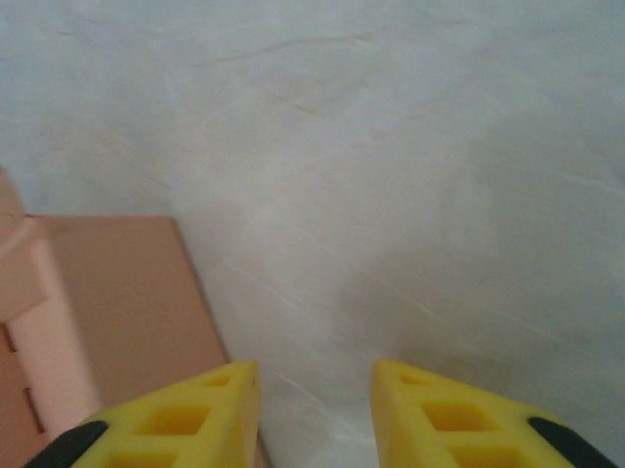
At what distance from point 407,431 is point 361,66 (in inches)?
3.10

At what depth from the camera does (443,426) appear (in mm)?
73

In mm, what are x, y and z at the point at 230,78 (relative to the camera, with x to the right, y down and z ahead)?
(-22, -46, 111)

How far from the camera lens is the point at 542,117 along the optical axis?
0.076 meters

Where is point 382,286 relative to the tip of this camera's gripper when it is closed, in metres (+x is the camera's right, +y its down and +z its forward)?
(0.018, -0.022, 0.006)

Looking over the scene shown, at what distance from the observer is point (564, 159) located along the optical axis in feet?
0.248

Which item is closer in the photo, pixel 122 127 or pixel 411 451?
pixel 411 451

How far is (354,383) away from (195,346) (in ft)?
0.165

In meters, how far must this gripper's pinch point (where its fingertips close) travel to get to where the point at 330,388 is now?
0.022

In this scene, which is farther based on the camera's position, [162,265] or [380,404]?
[162,265]

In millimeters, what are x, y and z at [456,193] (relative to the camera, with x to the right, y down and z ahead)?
(34, -9, 87)

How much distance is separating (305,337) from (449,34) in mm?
86

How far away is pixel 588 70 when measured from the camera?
72mm

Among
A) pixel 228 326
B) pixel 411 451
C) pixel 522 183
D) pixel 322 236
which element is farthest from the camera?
pixel 228 326

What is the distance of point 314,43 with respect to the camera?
0.097 m

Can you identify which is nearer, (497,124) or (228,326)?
(497,124)

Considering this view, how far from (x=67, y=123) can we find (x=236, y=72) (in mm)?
87

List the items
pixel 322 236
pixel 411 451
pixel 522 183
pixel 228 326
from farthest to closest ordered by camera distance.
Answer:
1. pixel 228 326
2. pixel 322 236
3. pixel 522 183
4. pixel 411 451

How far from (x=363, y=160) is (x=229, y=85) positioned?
4.8cm

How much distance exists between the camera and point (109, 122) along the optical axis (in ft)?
0.459

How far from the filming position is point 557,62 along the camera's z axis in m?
0.074

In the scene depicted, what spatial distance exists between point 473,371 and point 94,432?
0.261 ft

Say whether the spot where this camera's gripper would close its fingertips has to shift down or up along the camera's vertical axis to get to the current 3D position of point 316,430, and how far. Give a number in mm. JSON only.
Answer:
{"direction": "down", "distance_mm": 25}

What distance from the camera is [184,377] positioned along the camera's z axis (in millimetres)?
113

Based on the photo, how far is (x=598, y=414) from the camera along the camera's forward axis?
0.080m

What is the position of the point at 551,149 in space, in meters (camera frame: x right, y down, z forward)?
(0.049, -0.017, 0.076)

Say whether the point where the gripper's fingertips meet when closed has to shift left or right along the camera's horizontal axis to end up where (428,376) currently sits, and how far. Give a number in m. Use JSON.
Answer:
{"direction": "right", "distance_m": 0.024}
